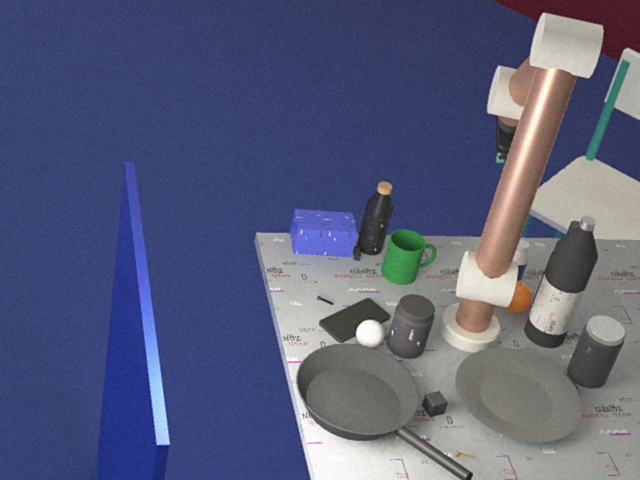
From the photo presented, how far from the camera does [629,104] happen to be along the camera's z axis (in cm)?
361.6

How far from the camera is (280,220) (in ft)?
13.13

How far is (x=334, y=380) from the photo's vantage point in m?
2.31

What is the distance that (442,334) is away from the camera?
8.120ft

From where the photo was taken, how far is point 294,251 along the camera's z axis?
2605mm

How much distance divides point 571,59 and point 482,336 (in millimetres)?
654

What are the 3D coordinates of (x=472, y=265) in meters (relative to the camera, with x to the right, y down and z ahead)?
(0.305, 0.051, 2.368)

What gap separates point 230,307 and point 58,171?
0.84 meters

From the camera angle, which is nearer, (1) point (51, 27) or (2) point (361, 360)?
(2) point (361, 360)

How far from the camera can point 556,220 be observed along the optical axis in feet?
11.39

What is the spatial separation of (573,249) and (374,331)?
0.43m

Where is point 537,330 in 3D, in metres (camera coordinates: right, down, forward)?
(0.459, 0.191, 2.495)

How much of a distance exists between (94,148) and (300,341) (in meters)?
1.98

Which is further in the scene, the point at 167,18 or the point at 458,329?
the point at 167,18

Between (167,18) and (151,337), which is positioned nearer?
(151,337)

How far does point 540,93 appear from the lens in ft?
6.96

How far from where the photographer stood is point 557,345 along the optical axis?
2.51 metres
